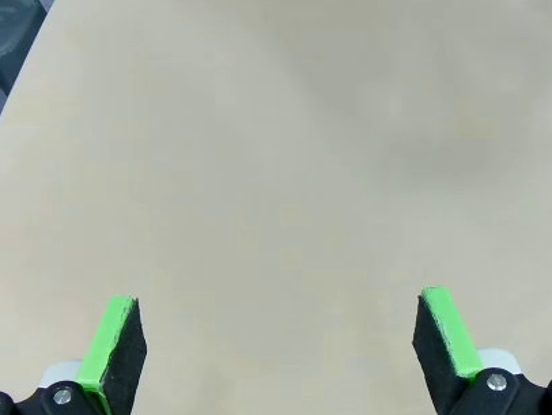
### Is the separation between the point at [127, 36] and the camera under 100cm?
Yes

### How far is the point at [403, 100] to the point at [454, 104]?
4.8cm

### Which has the larger depth value, the point at [223, 207] or the point at [408, 82]?
The point at [408, 82]

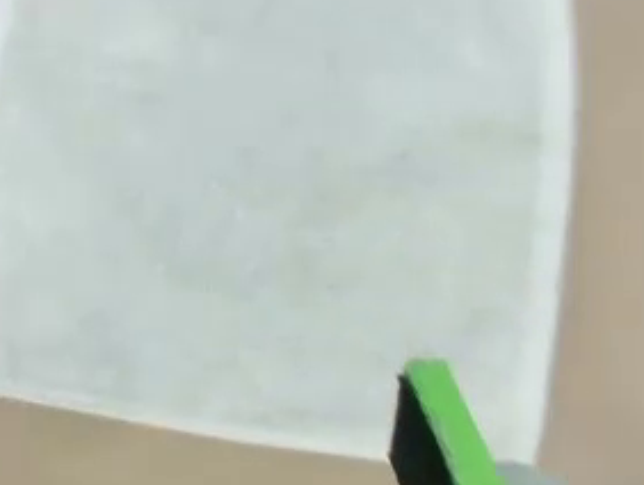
### Is the separation between the point at [626, 234] and the camera under 20cm?
No

### How far is the point at [626, 234] to the point at [252, 307]?
20.5cm

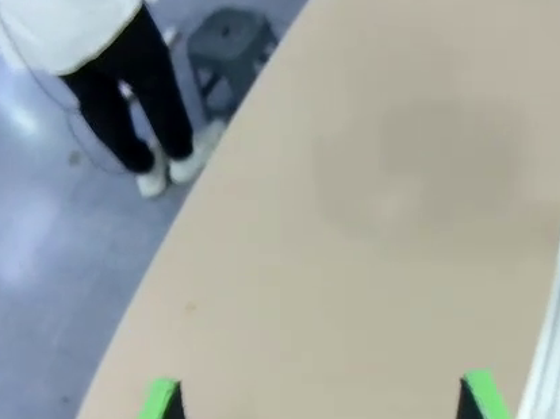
### Is the separation between the point at [341, 264] and the camera under 40cm?
No

### How far is the point at [390, 330] to the point at [341, 264]?
12.3cm

